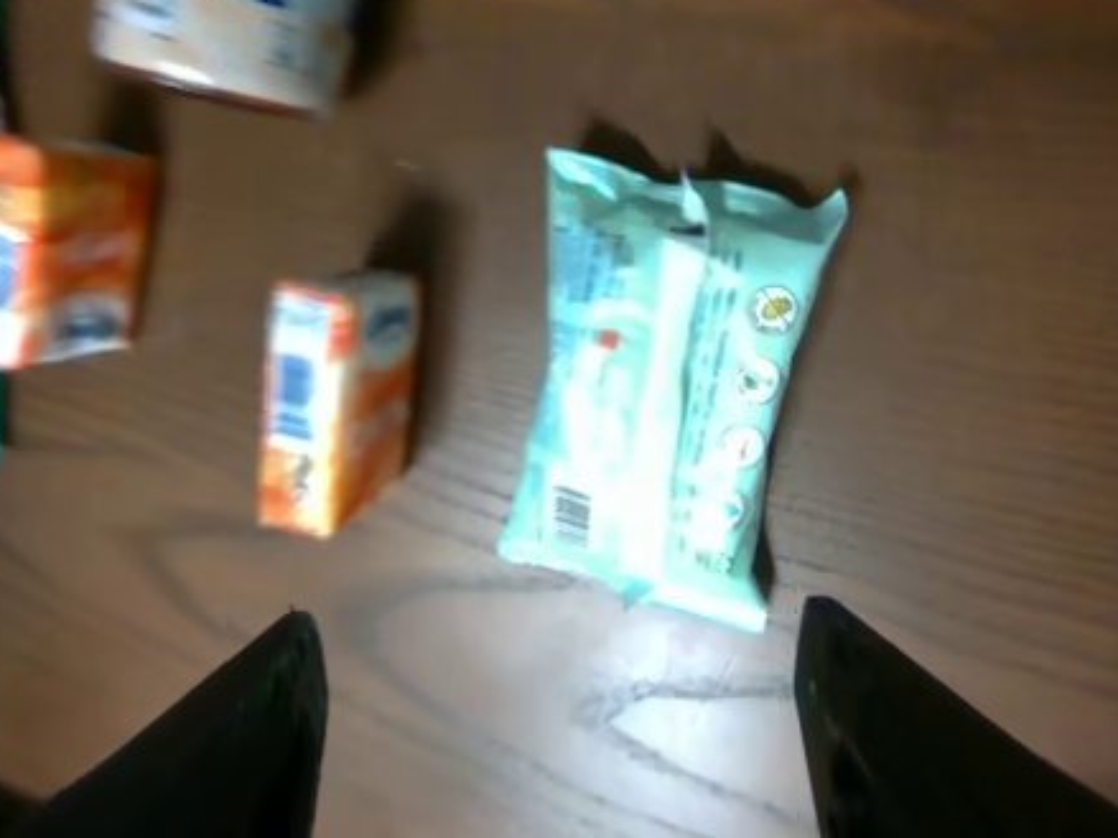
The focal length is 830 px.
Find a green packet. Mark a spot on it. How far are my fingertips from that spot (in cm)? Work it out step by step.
Where the fingertips would meet: pixel (543, 679), depth ~ 9.5 cm
Green packet: pixel (686, 263), depth ~ 21.7 cm
Ahead = object depth - fingertip depth = 21.7 - 9.5 = 12.2 cm
Right of the fingertips ~ 3.7 cm
Down from the fingertips ~ -6.4 cm
Straight-line distance = sqrt(ahead**2 + right**2 + down**2) = sqrt(12.2**2 + 3.7**2 + (-6.4)**2) = 14.3 cm
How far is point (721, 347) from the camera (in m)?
0.218
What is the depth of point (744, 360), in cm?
21.7
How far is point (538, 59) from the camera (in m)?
0.245
